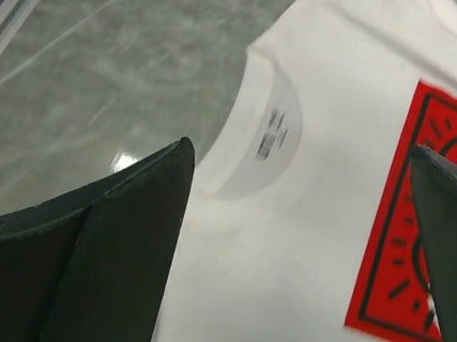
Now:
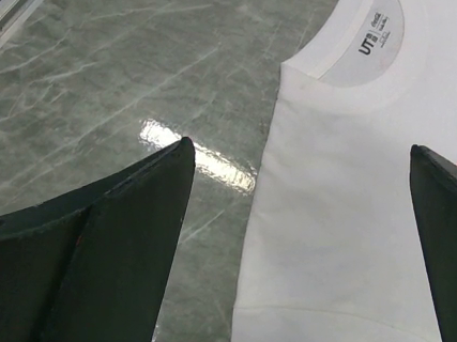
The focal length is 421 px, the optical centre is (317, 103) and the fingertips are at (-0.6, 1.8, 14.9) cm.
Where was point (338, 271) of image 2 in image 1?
out of view
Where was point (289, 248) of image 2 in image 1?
out of view
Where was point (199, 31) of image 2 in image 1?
[91, 165]
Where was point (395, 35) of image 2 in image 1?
[293, 132]
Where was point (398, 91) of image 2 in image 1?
[298, 190]
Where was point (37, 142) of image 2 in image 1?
out of view
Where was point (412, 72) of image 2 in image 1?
[312, 167]
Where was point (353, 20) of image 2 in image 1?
[249, 125]
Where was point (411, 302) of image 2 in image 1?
out of view
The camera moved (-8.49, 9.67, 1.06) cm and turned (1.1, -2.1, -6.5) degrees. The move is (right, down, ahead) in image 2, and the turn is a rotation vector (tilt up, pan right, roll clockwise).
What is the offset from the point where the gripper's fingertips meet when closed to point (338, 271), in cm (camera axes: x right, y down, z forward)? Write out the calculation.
Match in image 1: out of view, so can't triangulate
Depth ~ 31.8 cm
Right of the camera ~ 1.6 cm
Down from the camera ~ 12.9 cm
Offset = (right, down, depth) - fingertips = (1.6, 12.9, 31.8) - (-0.6, 1.8, 14.9) = (2.2, 11.1, 16.9) cm
Between the fingers? no
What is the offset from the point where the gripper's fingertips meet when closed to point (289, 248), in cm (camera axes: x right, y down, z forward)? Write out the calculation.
Match in image 1: out of view, so can't triangulate
Depth ~ 31.4 cm
Right of the camera = (x - centre x) * depth / focal length = (289 - 317) * 31.4 / 421 = -2.1 cm
Down from the camera = (y - centre y) * depth / focal length = (248 - 103) * 31.4 / 421 = 10.8 cm
Offset = (right, down, depth) - fingertips = (-2.1, 10.8, 31.4) - (-0.6, 1.8, 14.9) = (-1.5, 9.0, 16.5) cm
Between the fingers? no
